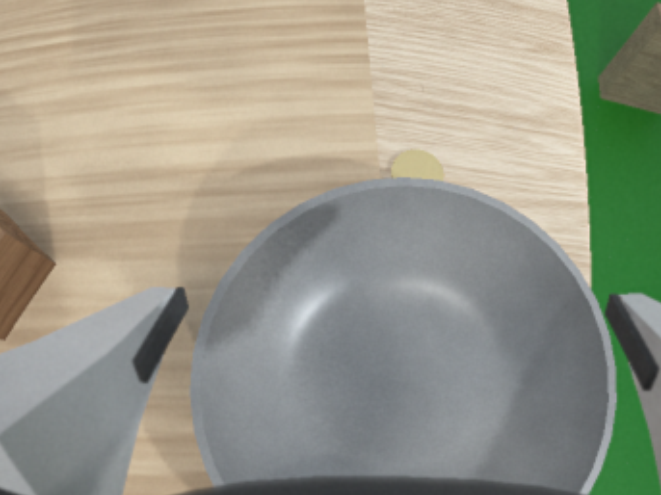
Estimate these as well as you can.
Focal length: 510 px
For the surface at column 307, row 270 and the coin seen at column 417, row 166, whose distance to the camera is larger?
Answer: the coin seen at column 417, row 166
Looking at this photo, is the bowl seen at column 403, row 345 or the surface at column 216, row 370 farther from where the picture was taken?
Answer: the bowl seen at column 403, row 345
What's the distance from my viewpoint to the surface at column 482, row 359?
Answer: 170 millimetres
How much farther from the camera is the surface at column 467, row 141 than the surface at column 382, row 363?
Answer: 31 millimetres
